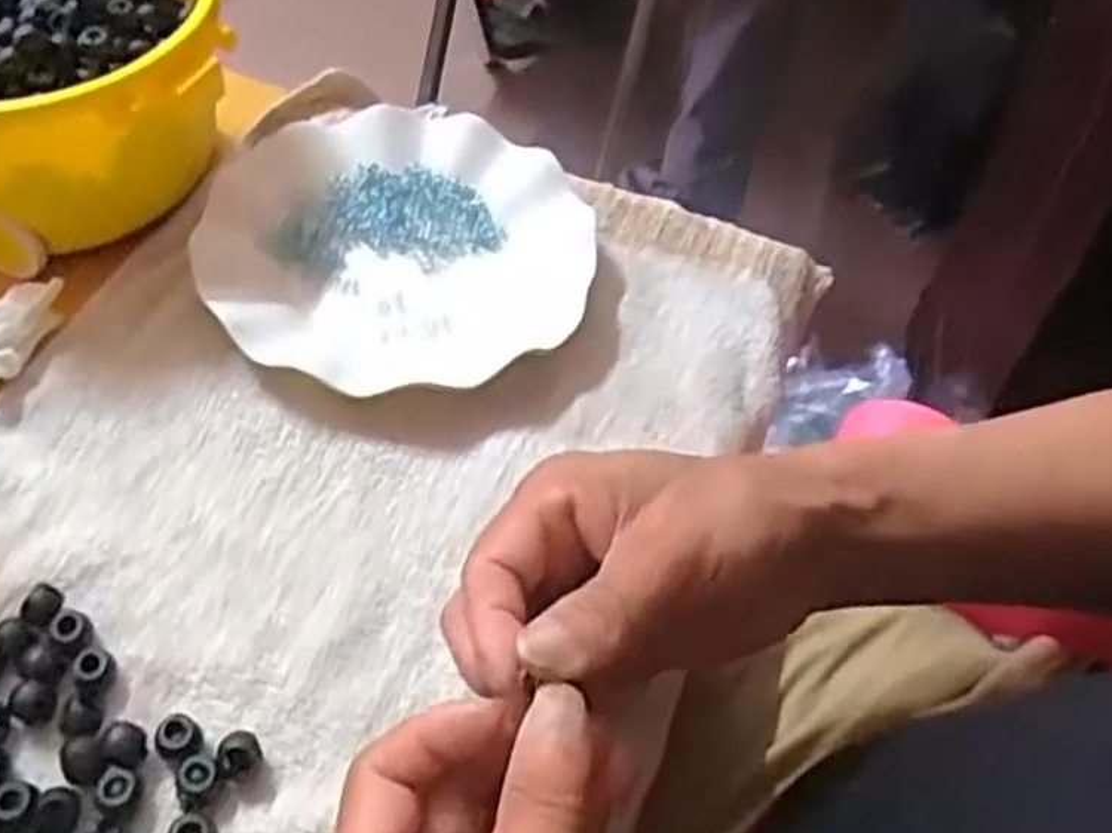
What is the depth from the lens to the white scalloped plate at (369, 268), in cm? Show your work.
Opposite edges: (189, 251), (598, 251)
Physical size parallel to the image plane ≈ 19.9 cm
Size in pixels = 598 - 189 = 409 px
Focal length ≈ 1090 px
Distance from the camera = focal length · physical size / size in pixels = 1090 · 19.9 / 409 = 53.0 cm
